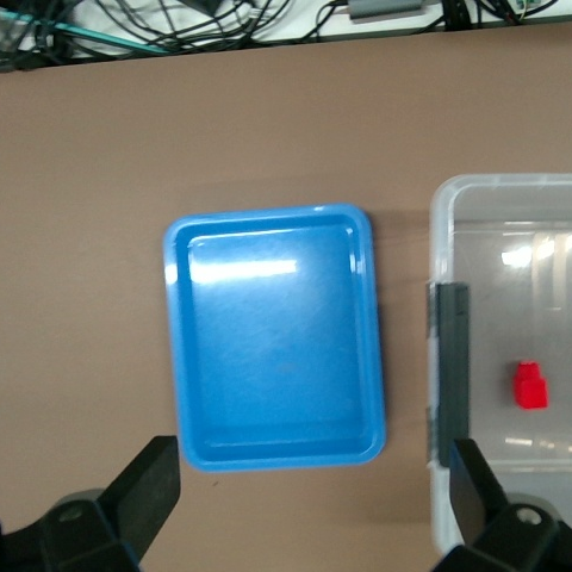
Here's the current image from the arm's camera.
Q1. Which way is the clip at x=449, y=358 from the fingertips, left or right, and how far? Use a full sentence.
A1. The lateral move that lines the hand up with the clip at x=449, y=358 is 11.1 cm right.

Q2. Camera-to-clip at x=449, y=358 range? Use a full sentence.
A2. The depth of the clip at x=449, y=358 is 43.9 cm.

